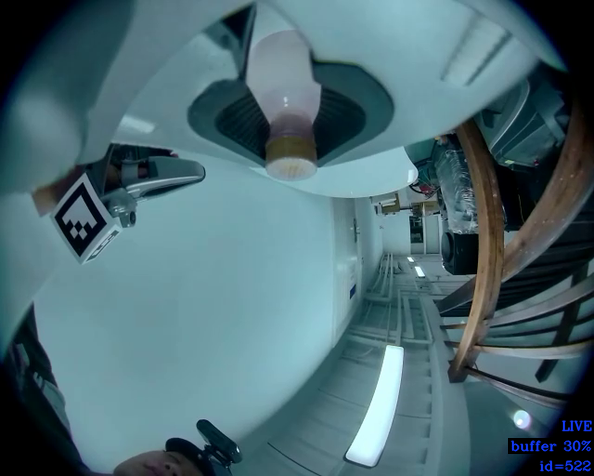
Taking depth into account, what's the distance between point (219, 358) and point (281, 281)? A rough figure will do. Roughly 41 cm
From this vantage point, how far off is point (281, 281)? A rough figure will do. Roughly 66 cm
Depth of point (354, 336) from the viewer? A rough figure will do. Roughly 137 cm
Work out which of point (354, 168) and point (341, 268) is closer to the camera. Point (354, 168)
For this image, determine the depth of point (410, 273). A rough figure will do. Roughly 289 cm
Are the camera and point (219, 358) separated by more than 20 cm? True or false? True
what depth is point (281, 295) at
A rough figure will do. Roughly 65 cm
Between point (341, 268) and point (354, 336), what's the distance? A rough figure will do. Roughly 91 cm
